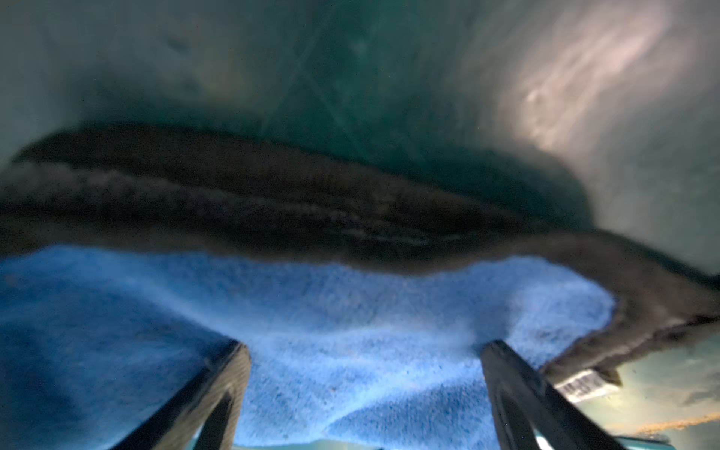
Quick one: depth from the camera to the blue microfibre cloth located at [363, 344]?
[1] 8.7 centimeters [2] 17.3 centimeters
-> [1] 8.7 centimeters
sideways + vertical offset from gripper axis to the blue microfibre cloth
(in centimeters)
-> right: 0.1 centimeters, up: 1.1 centimeters
